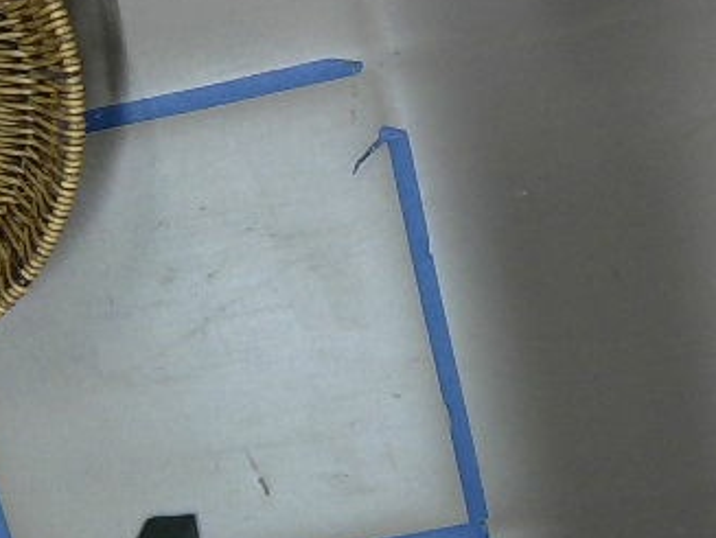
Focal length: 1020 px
the spot at (539, 270) range from camera:
47 centimetres.
the spot at (675, 274) range from camera:
46 centimetres.
the spot at (649, 16) range from camera:
43 centimetres.
the spot at (388, 528) range from camera:
50 centimetres.
